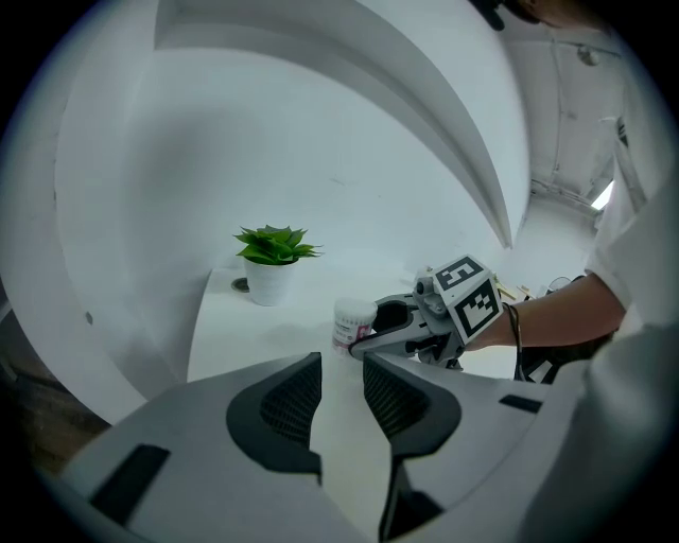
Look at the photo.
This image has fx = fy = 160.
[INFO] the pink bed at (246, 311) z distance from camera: Pink bed not visible.
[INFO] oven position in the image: Not found.
